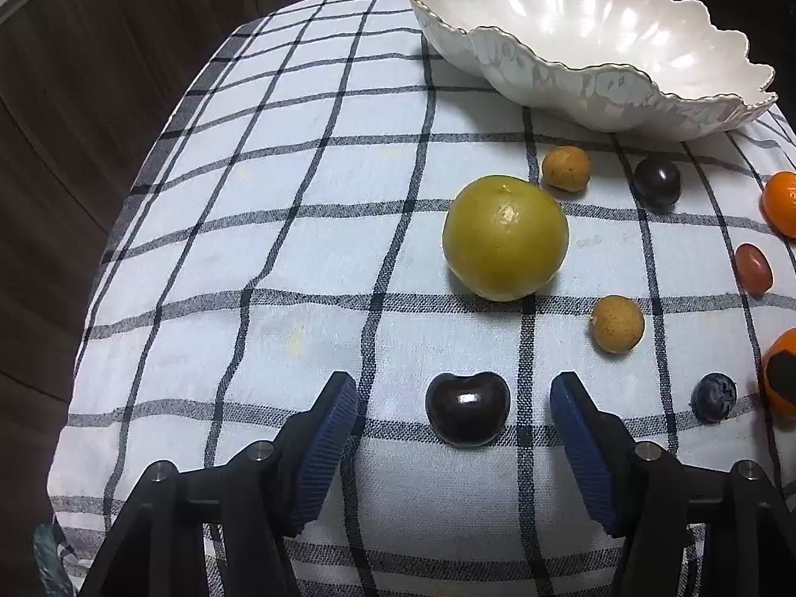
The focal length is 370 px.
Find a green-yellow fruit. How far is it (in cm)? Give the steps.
Position in the image: (506, 232)
Endpoints: (454, 200), (553, 275)
Span in the image = √((553 - 454)² + (275 - 200)²) = 124 px
Physical span ≈ 4.5 cm
Depth = focal length · physical span / span in the image = 370 · 4.5 / 124 = 13.4 cm
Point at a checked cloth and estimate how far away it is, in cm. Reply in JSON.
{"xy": [273, 254], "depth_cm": 16.4}
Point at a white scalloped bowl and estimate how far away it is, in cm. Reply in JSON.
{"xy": [580, 42], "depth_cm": 26.8}
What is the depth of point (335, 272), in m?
0.16
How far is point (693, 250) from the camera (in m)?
0.17
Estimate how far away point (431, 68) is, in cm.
24.2
